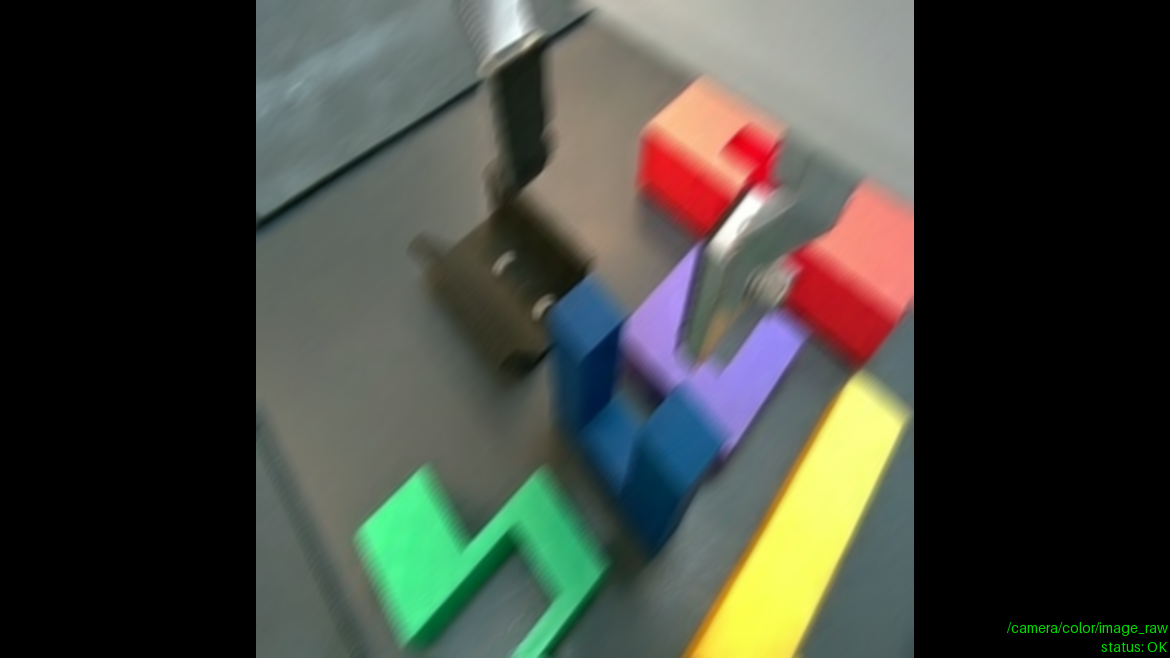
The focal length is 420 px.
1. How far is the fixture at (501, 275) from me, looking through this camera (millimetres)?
361 mm
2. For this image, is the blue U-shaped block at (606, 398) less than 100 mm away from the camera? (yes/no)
No
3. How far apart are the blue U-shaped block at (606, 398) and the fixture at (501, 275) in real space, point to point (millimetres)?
141 mm
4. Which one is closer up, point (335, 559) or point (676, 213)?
Point (335, 559)
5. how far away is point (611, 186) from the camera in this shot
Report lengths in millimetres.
421 mm
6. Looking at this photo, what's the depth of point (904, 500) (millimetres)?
287 mm
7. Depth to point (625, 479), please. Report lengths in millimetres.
255 mm
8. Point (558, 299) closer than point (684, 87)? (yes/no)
Yes
